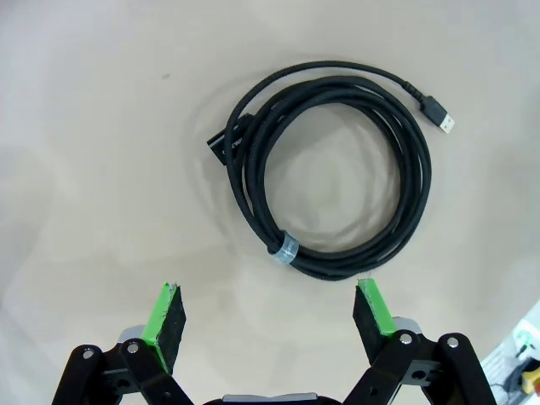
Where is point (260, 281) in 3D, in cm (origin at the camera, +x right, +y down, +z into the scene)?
(-0.7, 5.3, 20.3)

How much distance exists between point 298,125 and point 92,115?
13.3 centimetres

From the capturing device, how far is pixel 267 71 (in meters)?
0.18

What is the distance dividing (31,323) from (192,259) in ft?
0.50

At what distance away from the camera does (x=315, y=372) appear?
22.4 cm

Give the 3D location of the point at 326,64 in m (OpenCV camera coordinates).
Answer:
(0.036, -0.087, 0.180)

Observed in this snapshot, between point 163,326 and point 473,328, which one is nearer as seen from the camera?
point 163,326

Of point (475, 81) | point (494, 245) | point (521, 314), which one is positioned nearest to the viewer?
point (475, 81)

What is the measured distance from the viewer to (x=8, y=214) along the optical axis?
0.543 feet

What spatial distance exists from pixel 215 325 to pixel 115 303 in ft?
0.24

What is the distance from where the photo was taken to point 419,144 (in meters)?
0.19

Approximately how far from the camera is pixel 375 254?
0.20 m

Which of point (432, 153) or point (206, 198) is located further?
point (432, 153)

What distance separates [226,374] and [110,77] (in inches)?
8.95

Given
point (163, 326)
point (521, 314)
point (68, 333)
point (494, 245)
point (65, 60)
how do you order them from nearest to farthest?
point (163, 326) → point (65, 60) → point (68, 333) → point (494, 245) → point (521, 314)

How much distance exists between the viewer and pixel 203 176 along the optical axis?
0.19m

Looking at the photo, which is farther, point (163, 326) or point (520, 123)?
point (520, 123)

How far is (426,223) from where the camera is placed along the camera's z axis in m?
0.22

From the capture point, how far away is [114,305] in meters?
0.19

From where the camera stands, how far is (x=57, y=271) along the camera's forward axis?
0.18 meters

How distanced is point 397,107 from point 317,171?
6.9cm

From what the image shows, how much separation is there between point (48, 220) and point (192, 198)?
4.16 inches

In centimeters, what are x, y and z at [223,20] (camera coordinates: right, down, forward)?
(-2.9, -11.7, 17.2)
